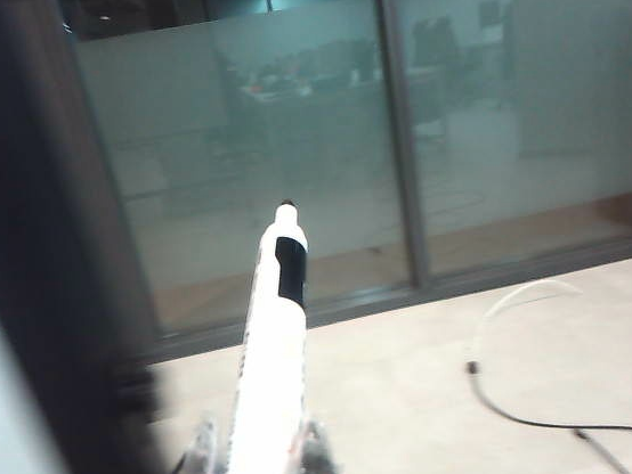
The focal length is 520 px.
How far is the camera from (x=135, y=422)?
186 mm

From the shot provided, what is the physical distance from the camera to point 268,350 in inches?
4.49

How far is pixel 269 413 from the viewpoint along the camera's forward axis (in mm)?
101

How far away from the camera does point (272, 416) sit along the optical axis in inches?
3.97

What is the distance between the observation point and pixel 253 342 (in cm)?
11.7

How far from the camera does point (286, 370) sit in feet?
0.365

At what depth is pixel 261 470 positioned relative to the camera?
91 millimetres
